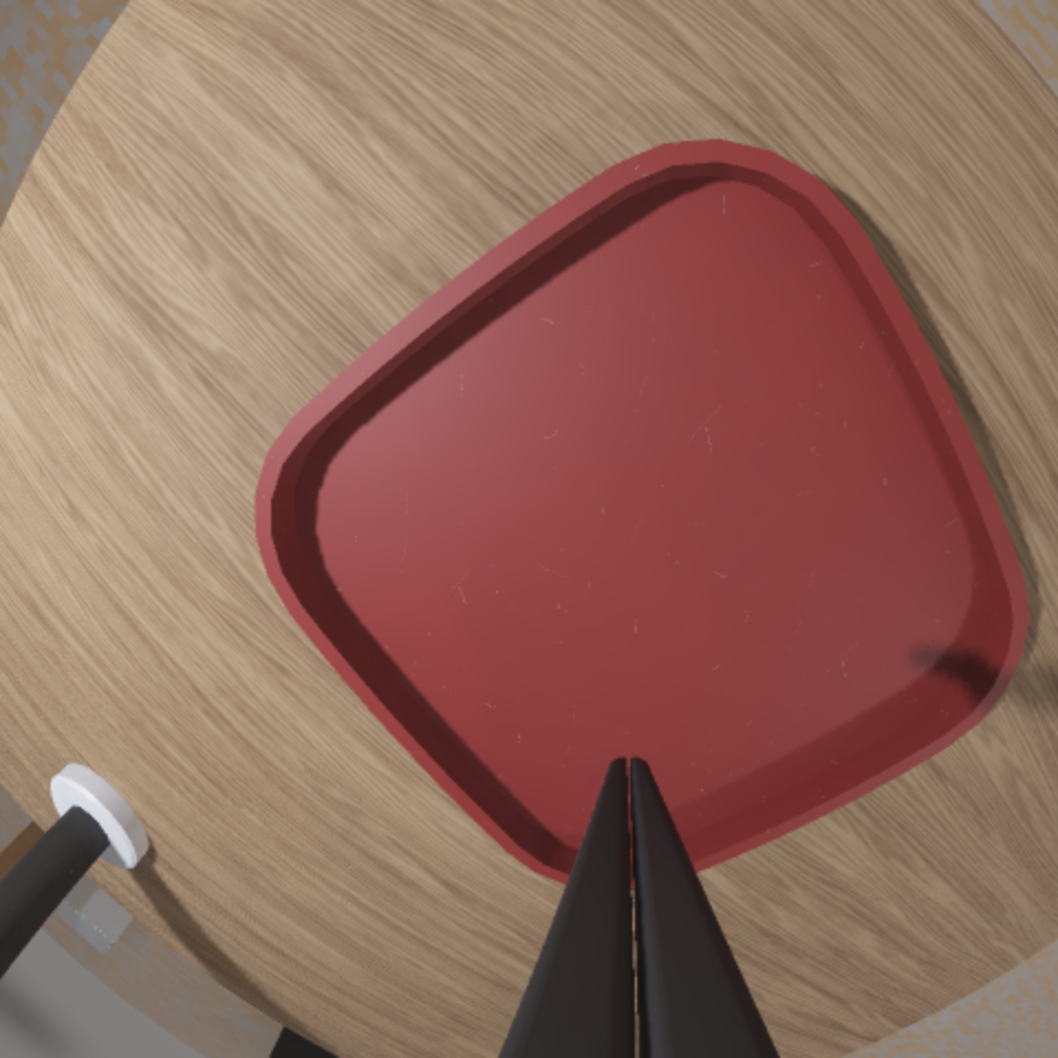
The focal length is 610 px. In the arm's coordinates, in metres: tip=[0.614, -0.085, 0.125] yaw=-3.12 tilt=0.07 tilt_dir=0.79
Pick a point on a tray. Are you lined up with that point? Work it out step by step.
Tray: pixel (653, 516)
Going straight down, the gripper lands at: (635, 554)
Error right in the picture ≈ 0.006 m
Error up in the picture ≈ 0.015 m
Picture right, in the arm's axes = (cos(yaw), sin(yaw)) = (cos(-3.12), sin(-3.12)) = (-1.000, -0.022)
Picture up, in the arm's axes = (-sin(yaw), cos(yaw)) = (0.022, -1.000)
Move = error right · picture right + error up · picture up = 0.006 · (-1.000, -0.022) + 0.015 · (0.022, -1.000) = (-0.006, -0.015) m
Goal = tip + move = (0.614, -0.085) + (-0.006, -0.015) = (0.608, -0.100) m
Distance to move = √((-0.006)² + (-0.015)²) = 0.016 m
Lined up (within 0.02 m)? 0.016 < 0.02, so yes
